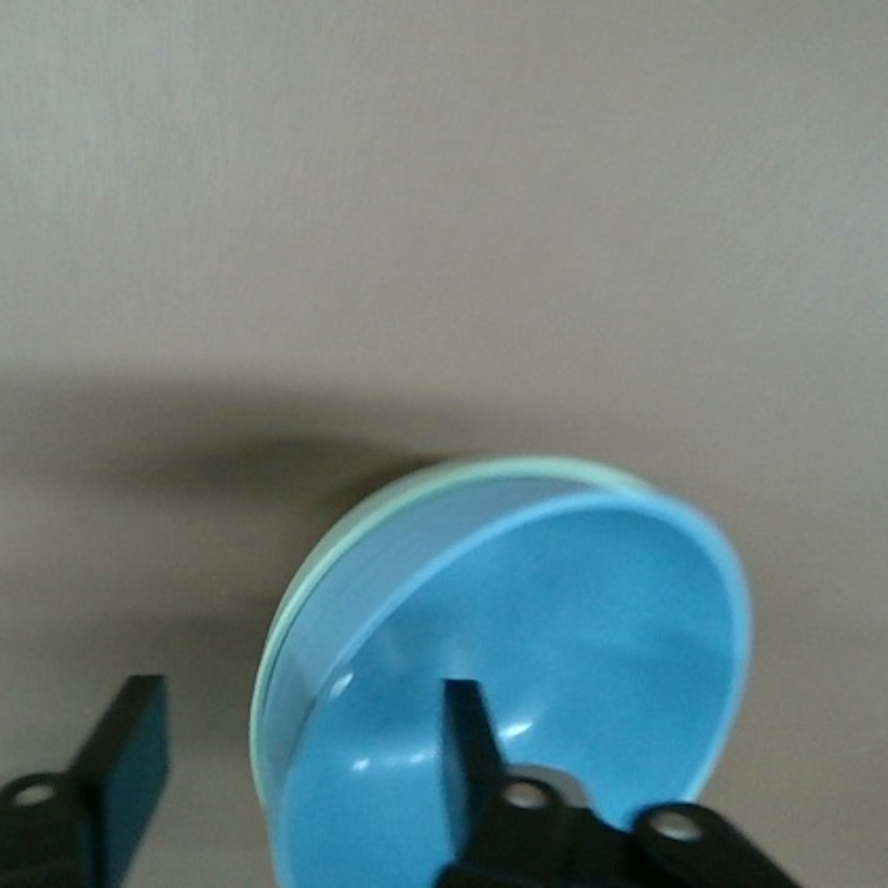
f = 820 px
The gripper-frame move from the fingertips to the green bowl at <333, 543> is 5 mm right, 23 mm up and 53 mm forward.
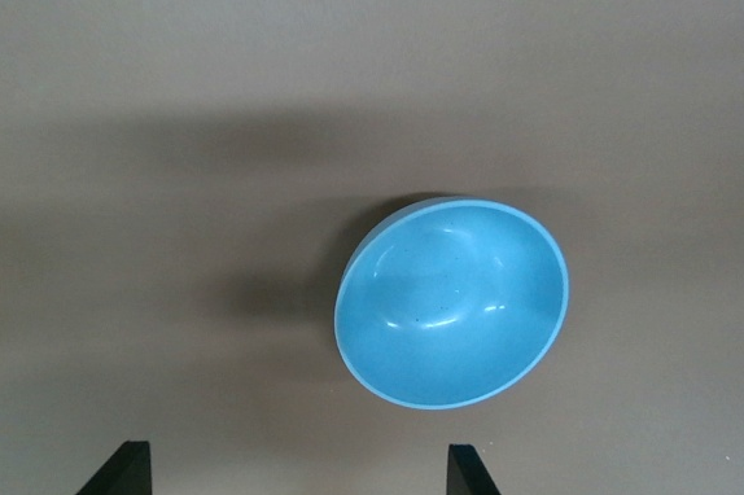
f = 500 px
The gripper-frame move from the fingertips to the blue bowl at <453, 302> is 89 mm right, 23 mm up and 170 mm forward.
